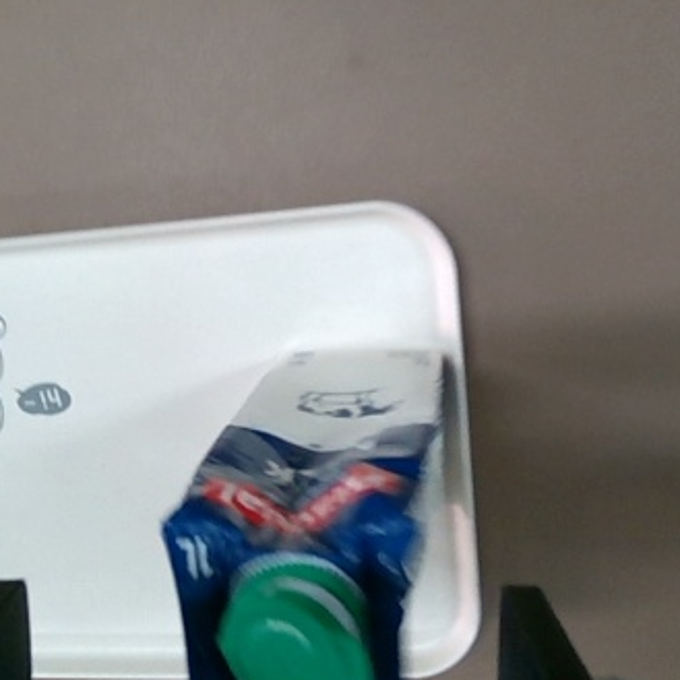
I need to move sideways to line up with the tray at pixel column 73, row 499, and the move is 11 centimetres to the left.
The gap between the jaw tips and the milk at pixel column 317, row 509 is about 3 centimetres.
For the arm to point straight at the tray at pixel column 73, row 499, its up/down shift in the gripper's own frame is 6 centimetres down.
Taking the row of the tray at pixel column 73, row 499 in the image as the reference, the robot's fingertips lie below it.
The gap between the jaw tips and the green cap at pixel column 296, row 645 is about 1 centimetre.
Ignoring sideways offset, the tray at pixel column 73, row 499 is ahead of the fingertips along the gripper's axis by 22 centimetres.
